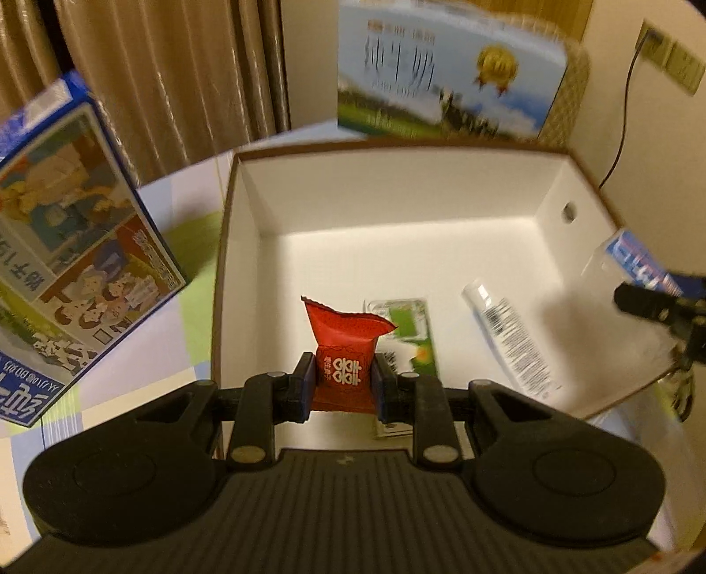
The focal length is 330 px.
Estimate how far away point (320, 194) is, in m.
0.30
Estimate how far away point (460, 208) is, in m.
0.34
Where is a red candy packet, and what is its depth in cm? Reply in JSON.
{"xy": [347, 337], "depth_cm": 14.6}
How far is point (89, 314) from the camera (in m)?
0.23
